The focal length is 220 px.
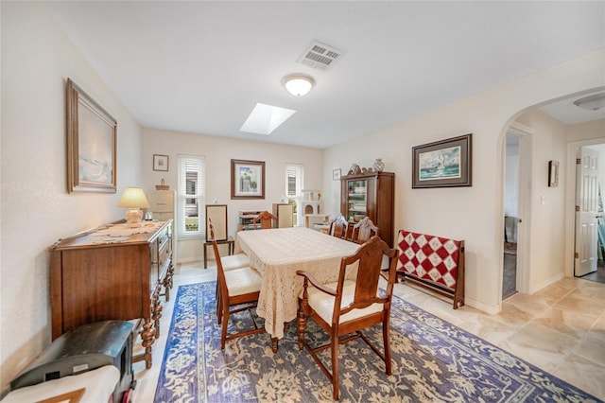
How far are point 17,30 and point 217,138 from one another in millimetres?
3277

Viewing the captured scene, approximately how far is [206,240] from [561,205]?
5.95 meters

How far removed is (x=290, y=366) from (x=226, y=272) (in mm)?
1024

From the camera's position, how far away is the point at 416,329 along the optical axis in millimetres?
2145

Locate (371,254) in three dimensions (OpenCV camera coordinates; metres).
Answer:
(0.46, 0.34, 1.42)

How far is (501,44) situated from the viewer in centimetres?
174

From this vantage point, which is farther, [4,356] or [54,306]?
[54,306]

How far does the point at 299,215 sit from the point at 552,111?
178 inches

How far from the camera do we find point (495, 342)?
1.95 metres

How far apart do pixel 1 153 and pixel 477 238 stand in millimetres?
3936

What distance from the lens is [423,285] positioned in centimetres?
292

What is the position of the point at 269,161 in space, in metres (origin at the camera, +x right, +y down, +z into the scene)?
(-0.75, -0.92, 4.96)

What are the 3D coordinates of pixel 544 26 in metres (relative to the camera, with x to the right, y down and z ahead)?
(1.74, -1.25, 1.56)

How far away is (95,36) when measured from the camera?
1650 millimetres

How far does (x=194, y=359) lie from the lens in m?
1.74

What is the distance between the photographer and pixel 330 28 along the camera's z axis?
1567 mm

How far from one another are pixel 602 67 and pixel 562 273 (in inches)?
131

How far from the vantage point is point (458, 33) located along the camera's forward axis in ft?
5.28

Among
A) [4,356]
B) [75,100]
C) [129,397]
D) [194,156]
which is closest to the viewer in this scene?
[4,356]

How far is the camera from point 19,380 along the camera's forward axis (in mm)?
1010

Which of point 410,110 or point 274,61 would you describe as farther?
point 410,110

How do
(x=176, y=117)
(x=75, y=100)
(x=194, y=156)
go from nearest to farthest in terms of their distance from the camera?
1. (x=75, y=100)
2. (x=176, y=117)
3. (x=194, y=156)

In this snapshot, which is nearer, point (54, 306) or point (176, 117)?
point (54, 306)
